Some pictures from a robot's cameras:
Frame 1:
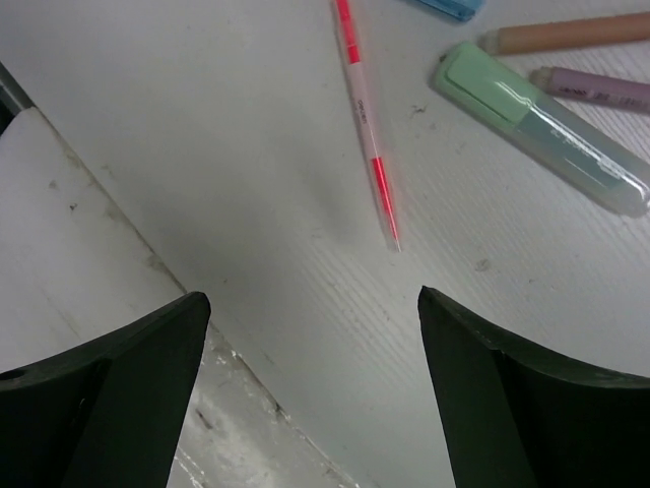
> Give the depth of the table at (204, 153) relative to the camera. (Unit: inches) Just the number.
9.3
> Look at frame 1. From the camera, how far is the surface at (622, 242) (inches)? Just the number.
7.7
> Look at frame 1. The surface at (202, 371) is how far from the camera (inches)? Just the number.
10.8
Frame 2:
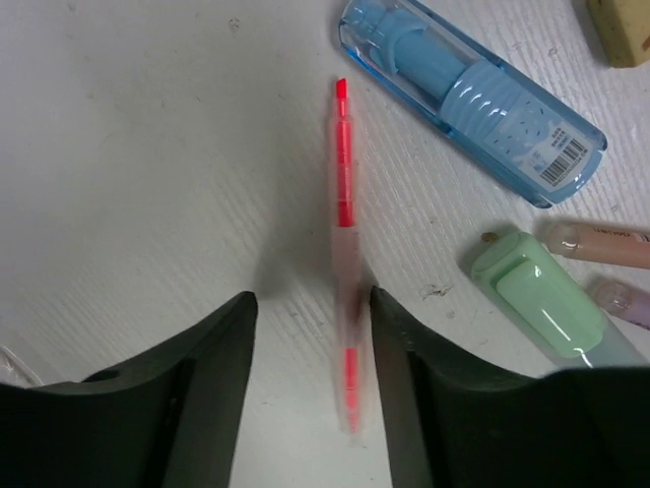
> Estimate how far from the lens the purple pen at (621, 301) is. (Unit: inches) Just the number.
5.3
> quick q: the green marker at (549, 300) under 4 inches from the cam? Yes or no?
no
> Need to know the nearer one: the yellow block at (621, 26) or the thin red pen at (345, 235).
yellow block
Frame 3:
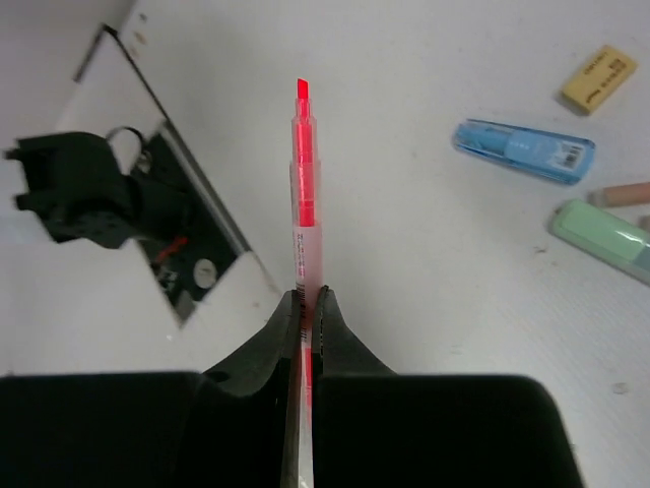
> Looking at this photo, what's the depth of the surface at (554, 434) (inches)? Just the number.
1.2
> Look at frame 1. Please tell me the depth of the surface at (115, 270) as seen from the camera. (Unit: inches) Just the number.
10.7
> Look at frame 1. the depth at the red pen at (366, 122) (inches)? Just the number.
8.3
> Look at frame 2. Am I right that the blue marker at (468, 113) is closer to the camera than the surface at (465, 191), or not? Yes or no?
yes
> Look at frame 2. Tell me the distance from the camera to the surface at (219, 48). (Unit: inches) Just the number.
4.8
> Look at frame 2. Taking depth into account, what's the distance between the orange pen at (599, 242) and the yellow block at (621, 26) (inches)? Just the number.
2.4
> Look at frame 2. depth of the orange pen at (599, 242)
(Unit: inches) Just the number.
4.9
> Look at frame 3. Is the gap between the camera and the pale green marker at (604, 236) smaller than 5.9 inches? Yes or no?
no
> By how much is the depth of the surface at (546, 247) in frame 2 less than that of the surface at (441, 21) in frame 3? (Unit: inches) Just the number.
6.2
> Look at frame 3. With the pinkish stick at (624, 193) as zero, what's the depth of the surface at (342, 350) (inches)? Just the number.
-5.4
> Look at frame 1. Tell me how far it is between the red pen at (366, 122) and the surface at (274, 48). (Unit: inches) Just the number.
2.5
